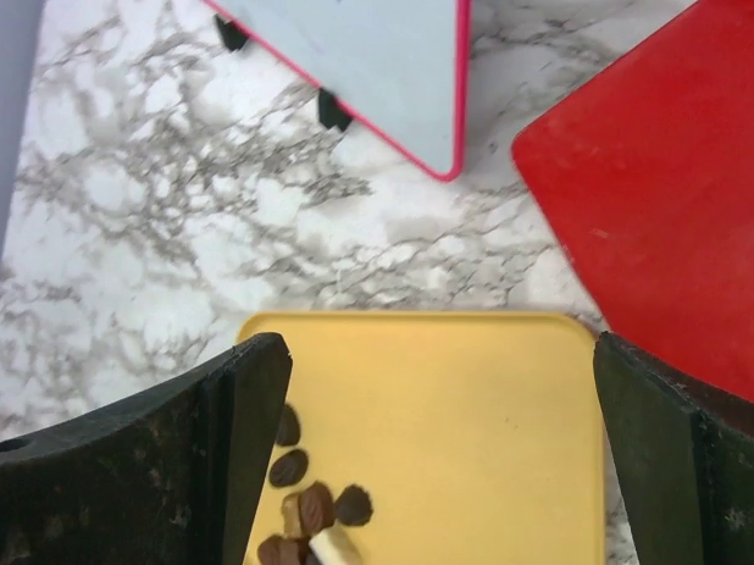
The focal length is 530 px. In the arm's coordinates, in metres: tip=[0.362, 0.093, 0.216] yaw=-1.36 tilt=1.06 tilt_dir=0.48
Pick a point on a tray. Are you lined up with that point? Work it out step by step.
Tray: pixel (442, 399)
Going straight down, the gripper lands at: (591, 340)
Gap right in the image ≈ -0.105 m
Gap up in the image ≈ -0.040 m
Image right, in the arm's axes = (cos(yaw), sin(yaw)) = (cos(-1.36), sin(-1.36)) = (0.209, -0.978)
Image up, in the arm's axes = (-sin(yaw), cos(yaw)) = (0.978, 0.209)
Move = gap right · image right + gap up · image up = -0.105 · (0.209, -0.978) + (-0.040) · (0.978, 0.209) = (-0.061, 0.094) m
Target = tip + move = (0.362, 0.093) + (-0.061, 0.094) = (0.301, 0.187) m
Length of the move = √((-0.061)² + 0.094²) = 0.112 m
Lined up (within 0.02 m)? 0.112 ≥ 0.02, so no
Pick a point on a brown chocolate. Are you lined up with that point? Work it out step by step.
Brown chocolate: pixel (316, 498)
Going straight down, the gripper lands at: (591, 340)
Gap right in the image ≈ -0.208 m
Gap up in the image ≈ -0.117 m
Image right, in the arm's axes = (cos(yaw), sin(yaw)) = (cos(-1.36), sin(-1.36)) = (0.209, -0.978)
Image up, in the arm's axes = (-sin(yaw), cos(yaw)) = (0.978, 0.209)
Move = gap right · image right + gap up · image up = -0.208 · (0.209, -0.978) + (-0.117) · (0.978, 0.209) = (-0.158, 0.179) m
Target = tip + move = (0.362, 0.093) + (-0.158, 0.179) = (0.204, 0.272) m
Length of the move = √((-0.158)² + 0.179²) = 0.239 m
Lined up (within 0.02 m)? 0.239 ≥ 0.02, so no
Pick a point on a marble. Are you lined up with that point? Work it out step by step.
Marble: pixel (205, 211)
Going straight down, the gripper lands at: (591, 340)
Gap right in the image ≈ -0.355 m
Gap up in the image ≈ 0.123 m
Image right, in the arm's axes = (cos(yaw), sin(yaw)) = (cos(-1.36), sin(-1.36)) = (0.209, -0.978)
Image up, in the arm's axes = (-sin(yaw), cos(yaw)) = (0.978, 0.209)
Move = gap right · image right + gap up · image up = -0.355 · (0.209, -0.978) + 0.123 · (0.978, 0.209) = (0.046, 0.373) m
Target = tip + move = (0.362, 0.093) + (0.046, 0.373) = (0.408, 0.466) m
Length of the move = √(0.046² + 0.373²) = 0.376 m
Lined up (within 0.02 m)? 0.376 ≥ 0.02, so no
